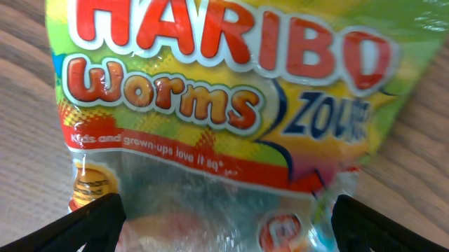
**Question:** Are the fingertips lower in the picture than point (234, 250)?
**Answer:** no

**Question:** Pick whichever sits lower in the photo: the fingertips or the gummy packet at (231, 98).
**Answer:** the fingertips

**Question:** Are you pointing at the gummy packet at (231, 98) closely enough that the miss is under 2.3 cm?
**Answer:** no

